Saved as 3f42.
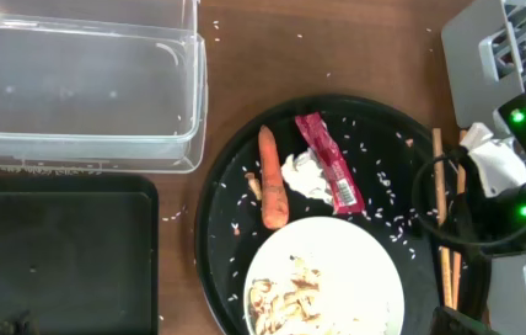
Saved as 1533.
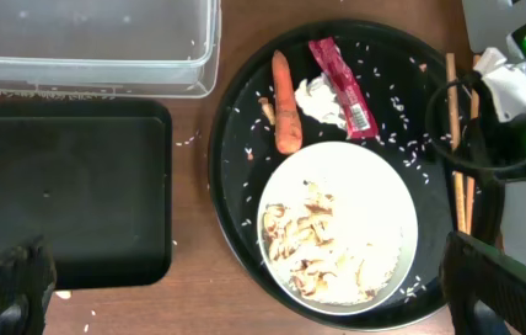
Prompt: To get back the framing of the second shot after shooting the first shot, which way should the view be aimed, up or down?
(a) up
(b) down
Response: b

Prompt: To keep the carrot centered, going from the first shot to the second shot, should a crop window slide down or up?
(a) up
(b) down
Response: a

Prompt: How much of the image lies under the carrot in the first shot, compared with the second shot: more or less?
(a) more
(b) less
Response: b

